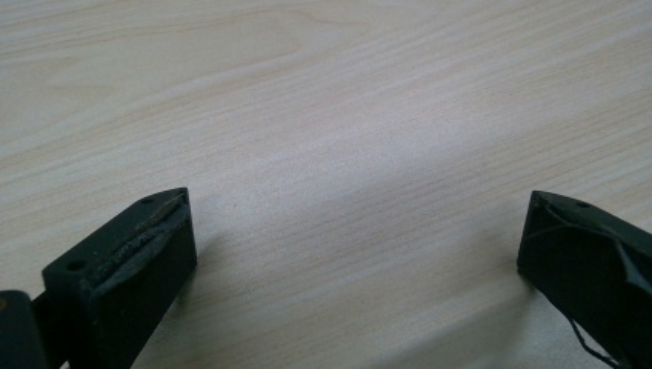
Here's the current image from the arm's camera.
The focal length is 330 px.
1. Quick one: how much further out is the surface at column 63, row 57 than the surface at column 328, row 337? Tell me briefly.
Around 0.039 m deeper.
2. Quick one: how much further out is the surface at column 189, row 54 than the surface at column 588, row 186? Tell me briefly.
Around 0.022 m deeper.
3. Quick one: how much further out is the surface at column 432, row 120 than the surface at column 151, row 240? Tell me briefly.
Around 0.054 m deeper.
